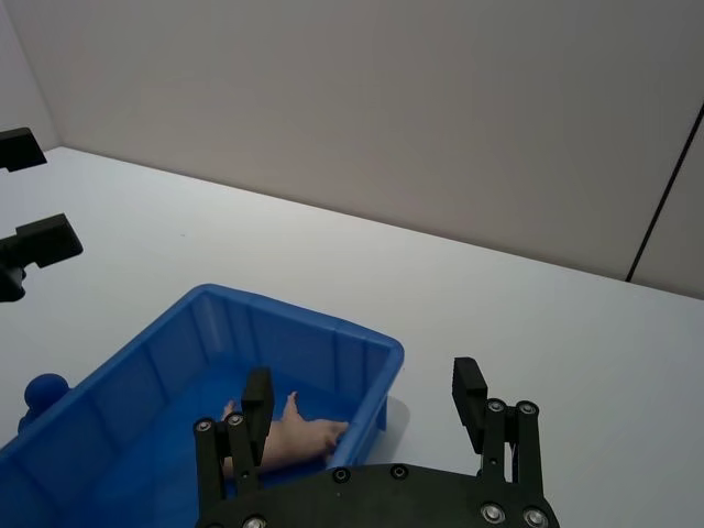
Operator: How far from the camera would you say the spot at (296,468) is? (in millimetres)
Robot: It's 292 millimetres away.
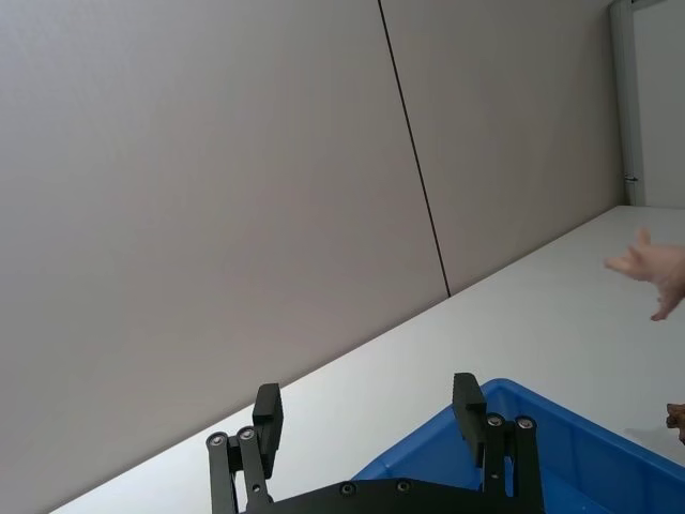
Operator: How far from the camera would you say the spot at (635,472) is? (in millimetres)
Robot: It's 256 millimetres away.
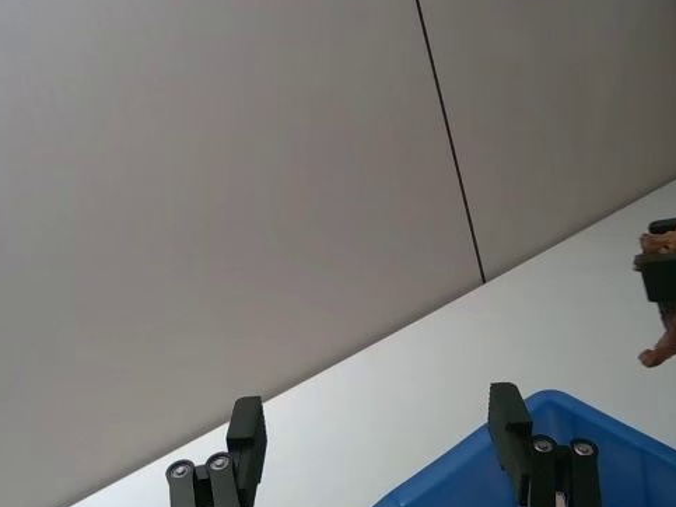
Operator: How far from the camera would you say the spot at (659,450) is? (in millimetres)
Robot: It's 285 millimetres away.
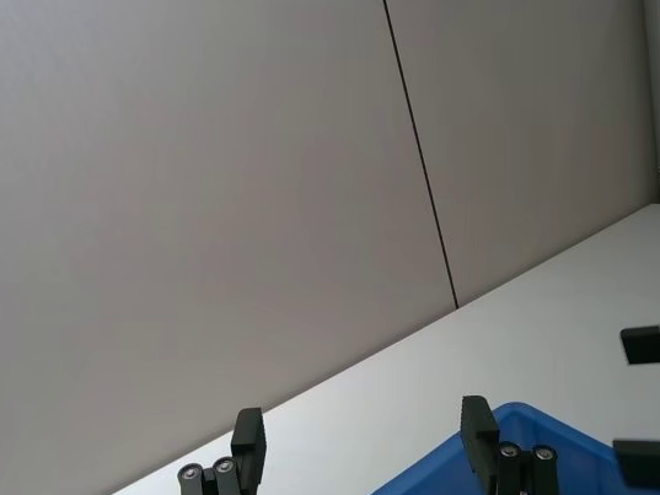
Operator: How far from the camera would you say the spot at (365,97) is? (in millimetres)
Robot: It's 549 millimetres away.
